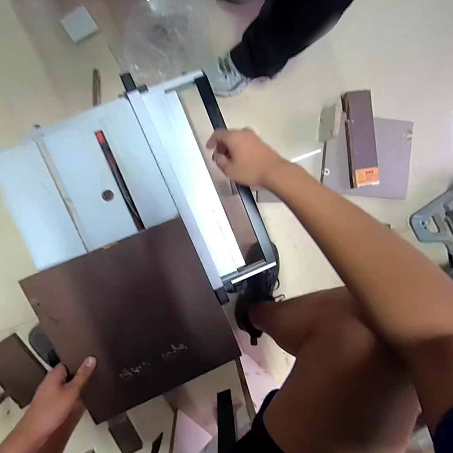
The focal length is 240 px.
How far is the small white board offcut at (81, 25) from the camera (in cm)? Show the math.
Endpoints: (70, 11), (88, 38)
Physical size ≈ 8.8 cm
Size in the image = sqrt((88 - 70)^2 + (38 - 11)^2) = 32 px
Depth = focal length * physical size / size in the image = 240 * 8.8 / 32 = 66.0 cm
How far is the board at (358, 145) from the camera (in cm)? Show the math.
Endpoints: (355, 91), (365, 186)
Physical size ≈ 30.5 cm
Size in the image = sqrt((365 - 355)^2 + (186 - 91)^2) = 96 px
Depth = focal length * physical size / size in the image = 240 * 30.5 / 96 = 76.2 cm
